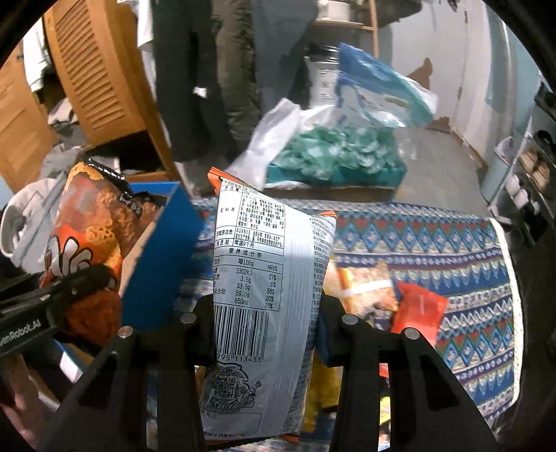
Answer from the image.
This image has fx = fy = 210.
what depth is the patterned cloth seen at <434, 236> at
Options: 4.1 inches | 6.9 inches | 11.8 inches | 2.4 inches
11.8 inches
quick q: the white-backed bag seen at <268, 296> under 6 inches from the cam?
Options: No | Yes
Yes
Say which is nearer to the lens: the spot at pixel <336, 75> or the spot at pixel <337, 271>.
Options: the spot at pixel <336, 75> | the spot at pixel <337, 271>
the spot at pixel <337, 271>
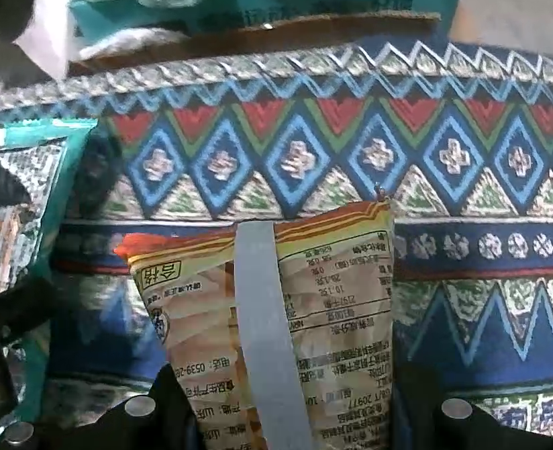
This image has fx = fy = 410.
what depth is the spot at pixel <264, 25> at
Options: 12.7 inches | 21.5 inches
12.7 inches
quick q: the spot at pixel <417, 19> under 20 inches from the cam?
Options: No | Yes
Yes
Say which is nearer to the lens: the spot at pixel <368, 138> or the orange snack pack seen at <276, 330>.
Options: the orange snack pack seen at <276, 330> | the spot at pixel <368, 138>
the orange snack pack seen at <276, 330>
